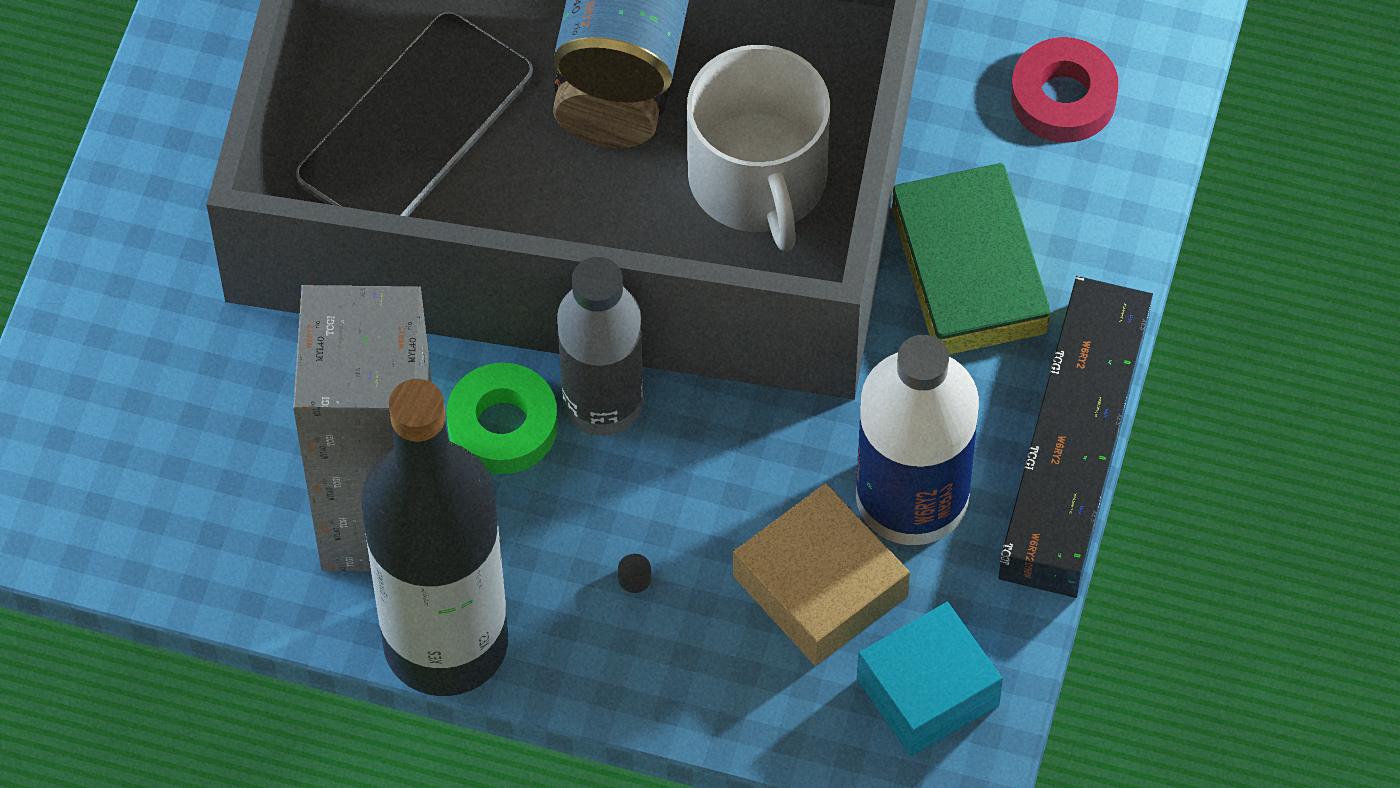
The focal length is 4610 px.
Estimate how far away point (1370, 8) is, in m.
4.10
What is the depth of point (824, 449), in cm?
284.1
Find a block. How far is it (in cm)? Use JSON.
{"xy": [929, 678], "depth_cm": 272.4}
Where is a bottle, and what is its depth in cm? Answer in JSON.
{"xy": [600, 350], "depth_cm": 275.2}
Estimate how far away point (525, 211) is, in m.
2.92
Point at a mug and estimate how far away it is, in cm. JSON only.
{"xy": [758, 140], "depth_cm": 293.9}
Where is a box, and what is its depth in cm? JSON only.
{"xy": [351, 401], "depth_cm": 262.0}
